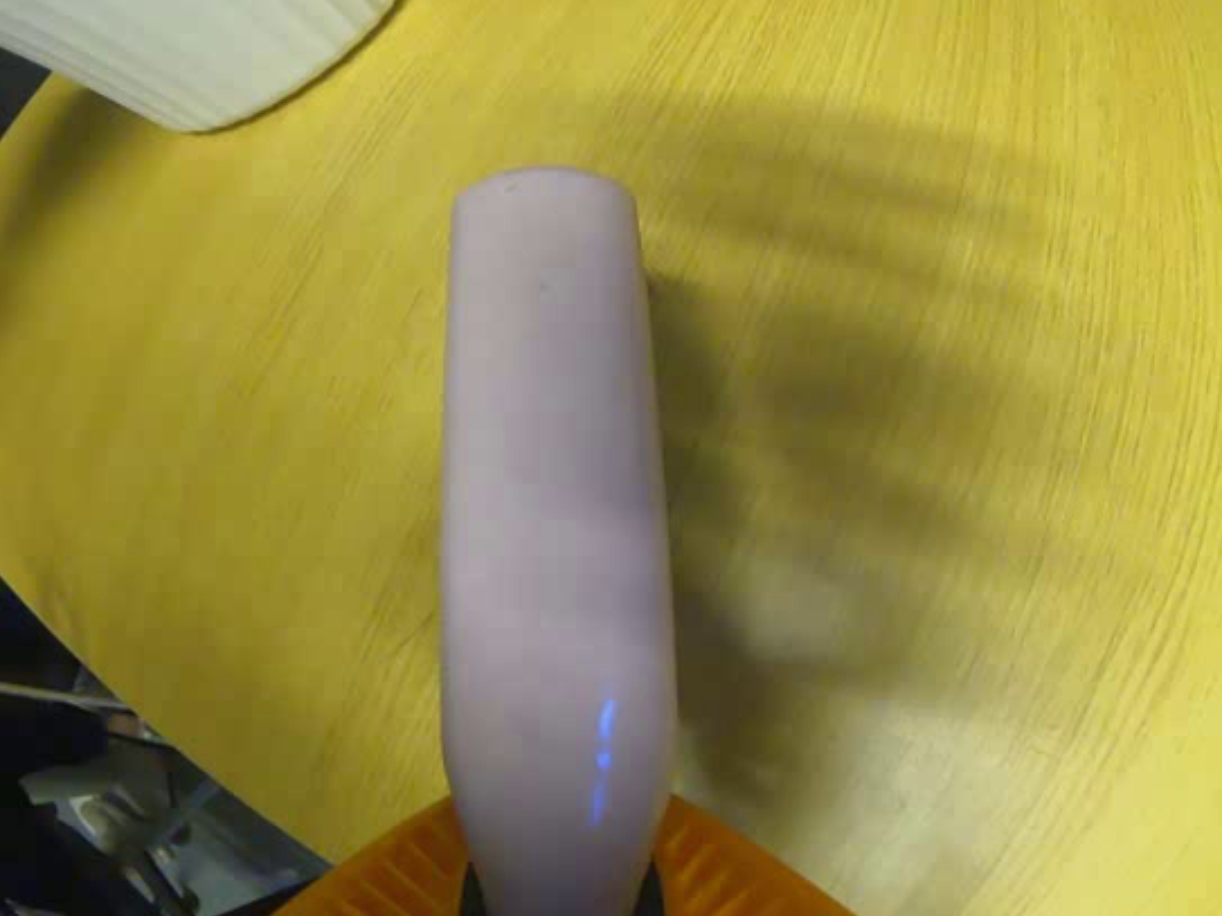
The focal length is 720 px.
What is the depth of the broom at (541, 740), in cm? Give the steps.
Real size ~ 3.3 cm
Edge pixels: (444, 742), (674, 738)
Size in pixels = sqrt((674 - 444)**2 + (742 - 738)**2) = 230 px
Distance from the camera = focal length * real size / size in pixels = 720 * 3.3 / 230 = 10.3 cm
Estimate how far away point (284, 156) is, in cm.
26.0
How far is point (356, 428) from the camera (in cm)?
23.5
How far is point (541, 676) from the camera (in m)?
0.096
